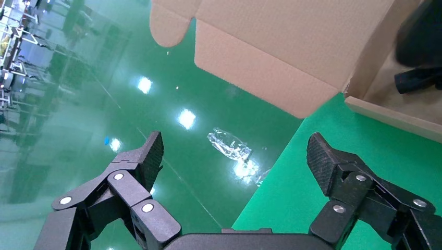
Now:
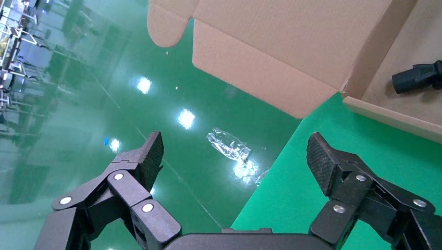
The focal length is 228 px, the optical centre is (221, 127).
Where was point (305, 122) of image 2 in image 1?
[307, 122]
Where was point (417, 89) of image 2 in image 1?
[419, 89]
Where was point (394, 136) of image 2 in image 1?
[395, 136]
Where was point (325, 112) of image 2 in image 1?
[326, 112]
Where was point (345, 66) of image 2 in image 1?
[347, 66]
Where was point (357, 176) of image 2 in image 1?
on the gripper
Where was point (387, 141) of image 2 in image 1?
[389, 142]
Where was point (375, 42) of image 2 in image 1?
[377, 42]
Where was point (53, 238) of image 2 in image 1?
on the gripper
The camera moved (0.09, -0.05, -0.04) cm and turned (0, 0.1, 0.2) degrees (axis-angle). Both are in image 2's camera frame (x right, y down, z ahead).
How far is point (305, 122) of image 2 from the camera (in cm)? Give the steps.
Same point in image 1: (307, 122)
Lens distortion: small
Corrected for the turn = (307, 122) rotated by (0, -0.1, -0.2) degrees = (307, 122)
Shift in x = 307 - 305 = 2 px, too small to triangulate
Depth ≈ 29.6 cm
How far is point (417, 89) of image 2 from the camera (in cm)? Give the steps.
Same point in image 1: (419, 89)
Lens distortion: small
Corrected for the turn = (419, 89) rotated by (0, -0.1, -0.2) degrees = (418, 88)
Shift in x = 418 - 417 = 1 px, too small to triangulate
Depth ≈ 22.4 cm
